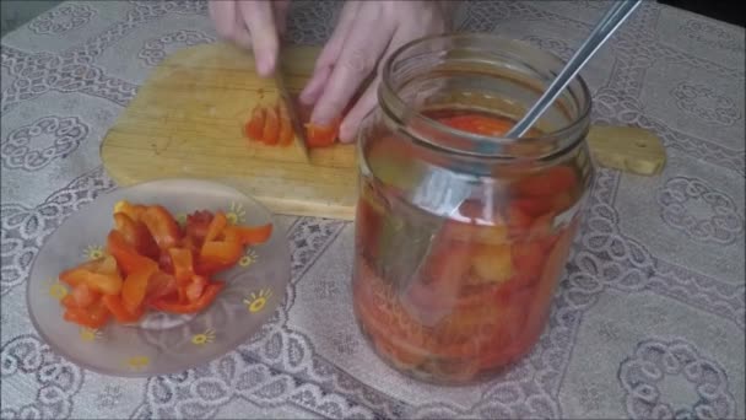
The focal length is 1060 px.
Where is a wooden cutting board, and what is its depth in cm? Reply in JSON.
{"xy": [273, 176], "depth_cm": 68.8}
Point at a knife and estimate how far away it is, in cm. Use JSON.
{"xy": [291, 109], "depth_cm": 73.3}
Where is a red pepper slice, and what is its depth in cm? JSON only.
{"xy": [192, 305], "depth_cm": 57.2}
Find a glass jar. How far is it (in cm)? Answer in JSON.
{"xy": [465, 206], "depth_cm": 49.7}
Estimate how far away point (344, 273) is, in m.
0.627
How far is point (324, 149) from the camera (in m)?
0.716
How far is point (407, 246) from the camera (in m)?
0.519
